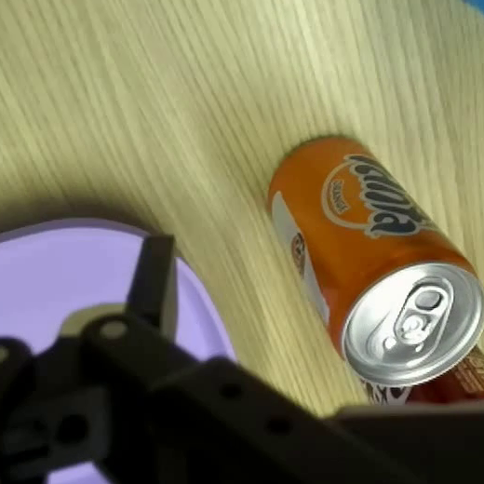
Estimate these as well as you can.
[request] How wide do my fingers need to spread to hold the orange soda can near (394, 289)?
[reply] 53 millimetres
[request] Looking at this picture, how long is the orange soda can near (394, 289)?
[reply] 114 millimetres
